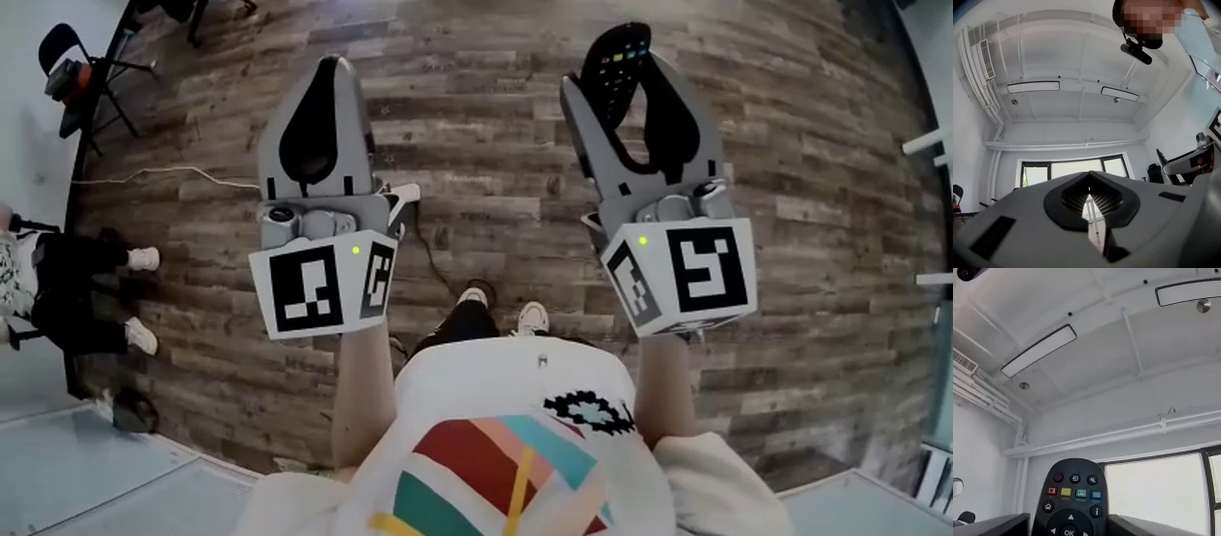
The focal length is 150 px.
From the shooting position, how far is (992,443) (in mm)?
2619

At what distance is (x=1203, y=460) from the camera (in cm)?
183.8

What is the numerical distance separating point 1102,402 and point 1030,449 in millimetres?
1583

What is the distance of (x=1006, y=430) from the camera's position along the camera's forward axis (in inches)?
119.64

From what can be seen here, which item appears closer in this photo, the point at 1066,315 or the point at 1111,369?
the point at 1066,315

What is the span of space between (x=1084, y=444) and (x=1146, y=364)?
69.76 inches

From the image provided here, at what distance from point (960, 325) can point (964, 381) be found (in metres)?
0.932

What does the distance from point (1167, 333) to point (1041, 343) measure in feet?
5.991

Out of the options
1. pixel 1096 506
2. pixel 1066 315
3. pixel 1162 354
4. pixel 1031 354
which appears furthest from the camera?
pixel 1162 354

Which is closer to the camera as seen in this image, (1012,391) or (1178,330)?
(1178,330)

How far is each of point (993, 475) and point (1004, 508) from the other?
772 millimetres

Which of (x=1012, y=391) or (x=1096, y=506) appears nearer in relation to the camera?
(x=1096, y=506)

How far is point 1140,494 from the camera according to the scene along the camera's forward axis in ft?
6.473

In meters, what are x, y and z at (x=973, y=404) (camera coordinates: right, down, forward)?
(-2.309, -0.079, 2.567)

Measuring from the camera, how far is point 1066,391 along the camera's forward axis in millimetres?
3198

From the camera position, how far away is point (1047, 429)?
3.005m

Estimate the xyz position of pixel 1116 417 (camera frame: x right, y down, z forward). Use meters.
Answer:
(0.499, 0.241, 2.473)

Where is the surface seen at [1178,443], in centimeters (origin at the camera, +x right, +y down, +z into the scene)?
(133.7, 52.0, 191.5)

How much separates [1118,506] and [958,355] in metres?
3.540

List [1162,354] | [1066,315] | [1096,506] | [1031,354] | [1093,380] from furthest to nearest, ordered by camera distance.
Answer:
[1093,380], [1162,354], [1066,315], [1031,354], [1096,506]

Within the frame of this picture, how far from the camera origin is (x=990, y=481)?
2.246m

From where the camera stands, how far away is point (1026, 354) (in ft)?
6.001

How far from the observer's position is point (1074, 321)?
2079 millimetres
